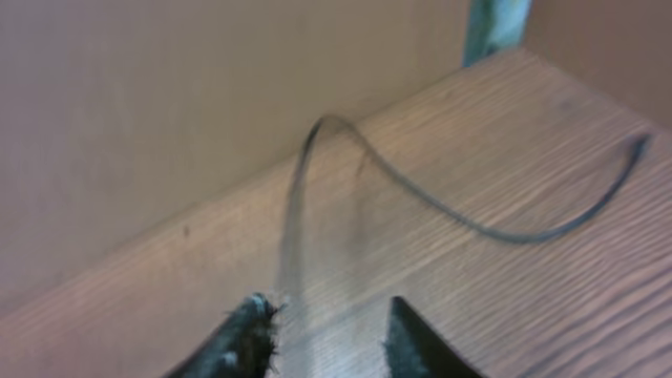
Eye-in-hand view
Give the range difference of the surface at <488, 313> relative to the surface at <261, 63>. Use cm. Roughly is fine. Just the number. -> -4
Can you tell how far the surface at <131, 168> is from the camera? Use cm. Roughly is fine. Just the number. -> 29
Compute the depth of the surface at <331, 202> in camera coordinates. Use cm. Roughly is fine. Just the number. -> 32
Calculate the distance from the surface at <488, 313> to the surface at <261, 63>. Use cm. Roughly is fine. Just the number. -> 26
